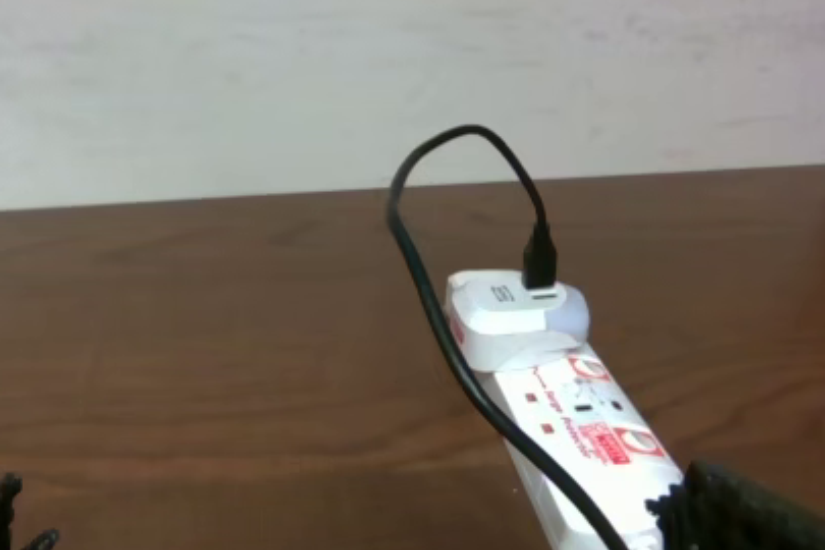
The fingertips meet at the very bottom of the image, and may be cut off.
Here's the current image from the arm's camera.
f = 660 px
fingertips to the white adapter at (520, 326): 26.2 centimetres
